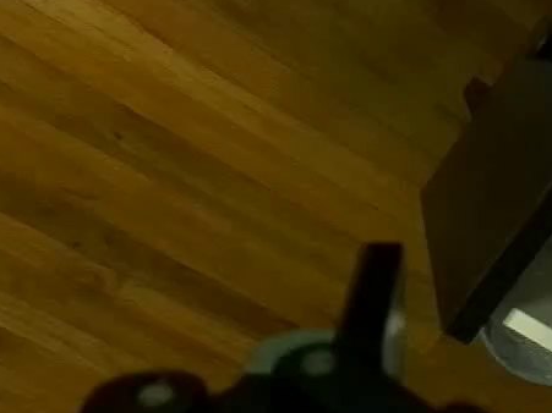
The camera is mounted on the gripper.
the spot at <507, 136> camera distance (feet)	1.8
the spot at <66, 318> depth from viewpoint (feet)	5.3
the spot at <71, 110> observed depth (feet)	4.8
